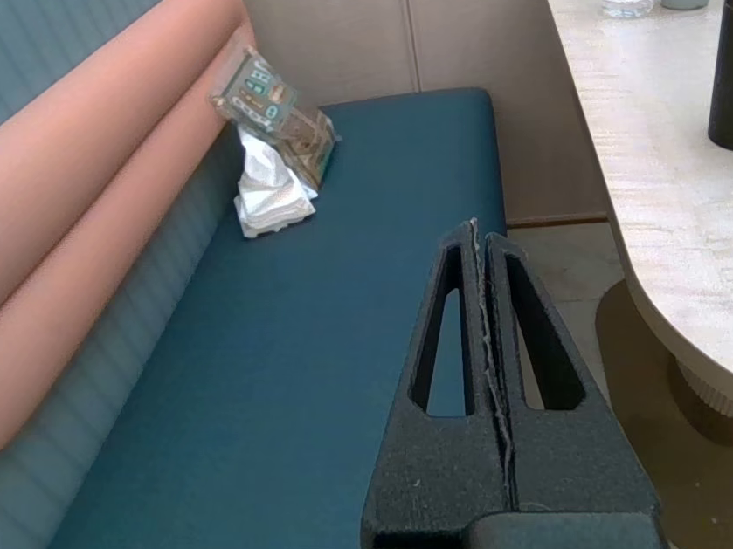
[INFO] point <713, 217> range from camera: 40 cm
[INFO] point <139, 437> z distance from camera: 73 cm
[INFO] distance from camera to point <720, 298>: 34 cm
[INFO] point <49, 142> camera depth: 65 cm
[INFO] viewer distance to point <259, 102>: 105 cm
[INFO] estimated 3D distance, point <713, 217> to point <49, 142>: 66 cm
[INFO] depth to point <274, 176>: 102 cm
